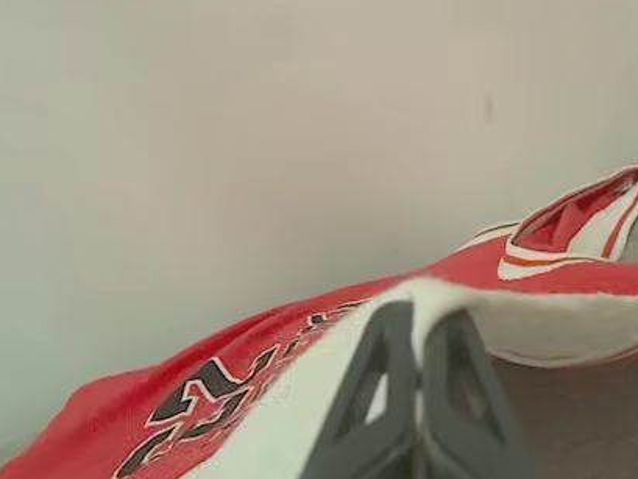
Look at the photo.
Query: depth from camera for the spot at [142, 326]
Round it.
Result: Its depth is about 26 inches.
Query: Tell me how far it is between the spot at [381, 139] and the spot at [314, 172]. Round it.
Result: Somewhere around 2 inches.
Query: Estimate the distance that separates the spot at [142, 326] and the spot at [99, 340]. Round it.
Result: Close to 2 inches.
